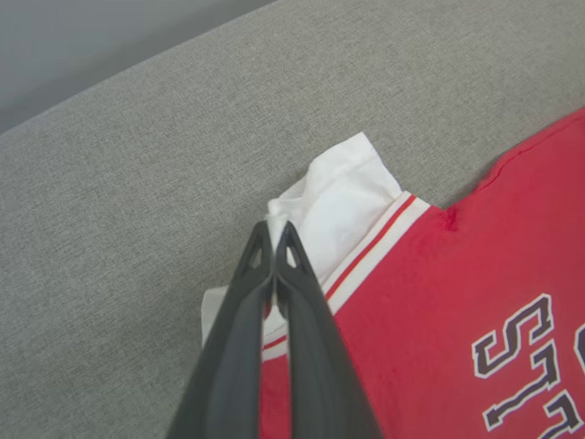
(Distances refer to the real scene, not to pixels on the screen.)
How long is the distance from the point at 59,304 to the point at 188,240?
0.264 ft

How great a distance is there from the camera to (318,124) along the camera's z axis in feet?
0.674

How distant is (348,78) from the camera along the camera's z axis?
219 mm

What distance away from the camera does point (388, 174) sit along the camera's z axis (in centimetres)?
19.2

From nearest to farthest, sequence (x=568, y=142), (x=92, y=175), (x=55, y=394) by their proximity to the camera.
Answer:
(x=55, y=394)
(x=92, y=175)
(x=568, y=142)

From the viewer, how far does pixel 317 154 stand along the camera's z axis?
7.83 inches

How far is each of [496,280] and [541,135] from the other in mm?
118

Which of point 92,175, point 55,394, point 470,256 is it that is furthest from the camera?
point 470,256

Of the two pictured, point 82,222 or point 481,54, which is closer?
point 82,222

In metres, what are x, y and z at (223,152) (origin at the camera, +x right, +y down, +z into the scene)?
(-0.045, -0.044, 0.191)

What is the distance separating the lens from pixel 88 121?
187mm

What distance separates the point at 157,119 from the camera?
0.191 meters

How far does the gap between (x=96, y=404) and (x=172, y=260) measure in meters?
0.086

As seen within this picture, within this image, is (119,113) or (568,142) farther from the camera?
(568,142)

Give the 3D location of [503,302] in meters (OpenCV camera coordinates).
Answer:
(0.133, 0.053, 0.200)

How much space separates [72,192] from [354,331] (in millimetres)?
191

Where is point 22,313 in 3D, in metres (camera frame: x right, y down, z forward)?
(-0.152, 0.054, 0.151)

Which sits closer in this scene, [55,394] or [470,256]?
[55,394]

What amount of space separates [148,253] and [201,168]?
0.062 meters

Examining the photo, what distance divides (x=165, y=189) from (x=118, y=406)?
12.4 centimetres

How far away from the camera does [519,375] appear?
0.194 metres

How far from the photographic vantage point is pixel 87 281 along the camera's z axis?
0.160 m

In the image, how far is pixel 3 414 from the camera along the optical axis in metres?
0.140
